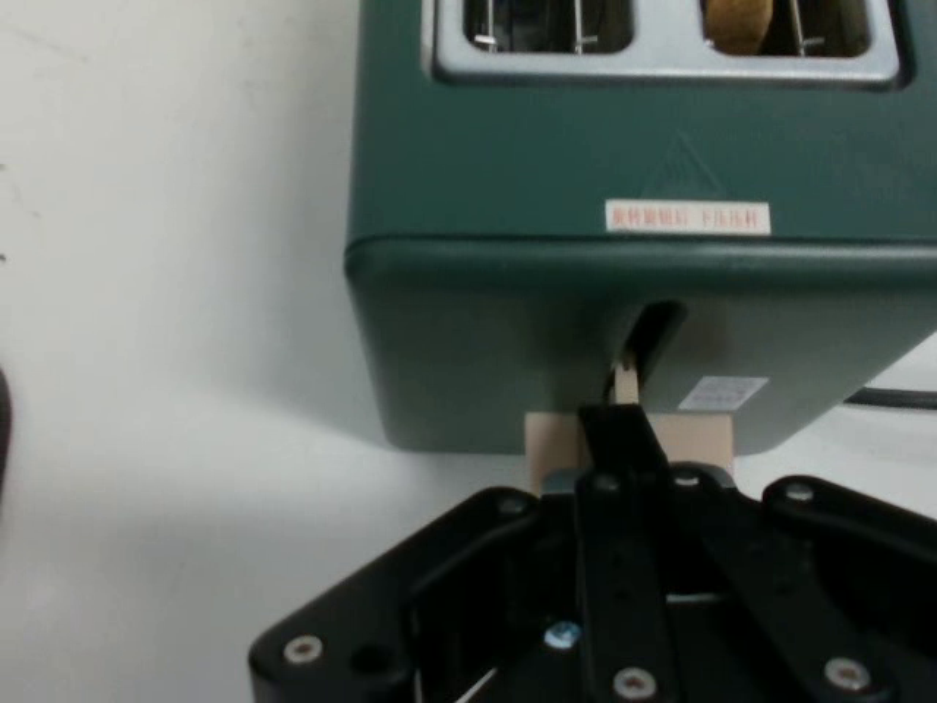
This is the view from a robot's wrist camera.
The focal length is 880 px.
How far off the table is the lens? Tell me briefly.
The camera is at 30.4 centimeters.
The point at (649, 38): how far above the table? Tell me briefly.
Its height is 15.8 centimeters.
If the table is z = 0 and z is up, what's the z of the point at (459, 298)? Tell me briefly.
Its height is 14.4 centimeters.
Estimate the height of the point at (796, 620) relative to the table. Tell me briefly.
It's 19.7 centimeters up.
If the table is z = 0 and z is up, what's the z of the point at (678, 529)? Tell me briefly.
It's 16.6 centimeters up.
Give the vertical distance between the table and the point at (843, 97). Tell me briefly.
It's 15.7 centimeters up.
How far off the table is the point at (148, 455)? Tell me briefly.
Its height is 0.0 centimeters.
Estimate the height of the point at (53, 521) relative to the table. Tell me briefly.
Its height is 0.0 centimeters.
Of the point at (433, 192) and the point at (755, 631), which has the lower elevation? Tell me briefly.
It's the point at (433, 192).
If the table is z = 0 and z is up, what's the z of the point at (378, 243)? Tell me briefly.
Its height is 15.4 centimeters.
